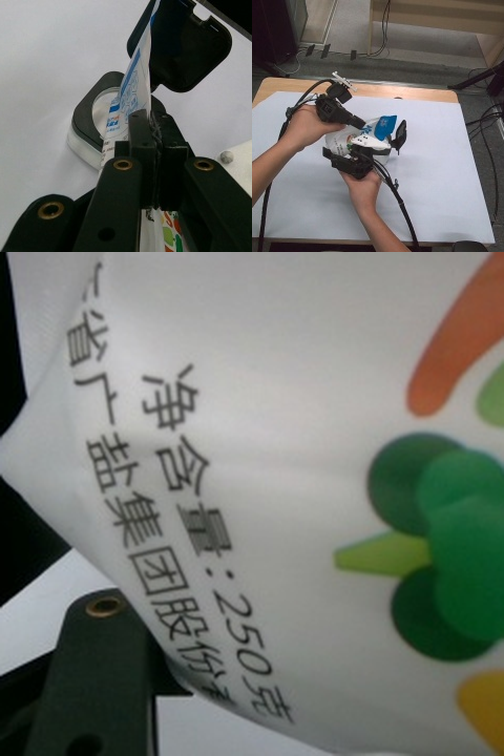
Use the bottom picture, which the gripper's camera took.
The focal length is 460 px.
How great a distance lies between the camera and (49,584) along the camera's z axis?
359 mm

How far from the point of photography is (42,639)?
0.311 m

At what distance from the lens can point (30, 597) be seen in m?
0.358

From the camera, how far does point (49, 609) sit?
335mm
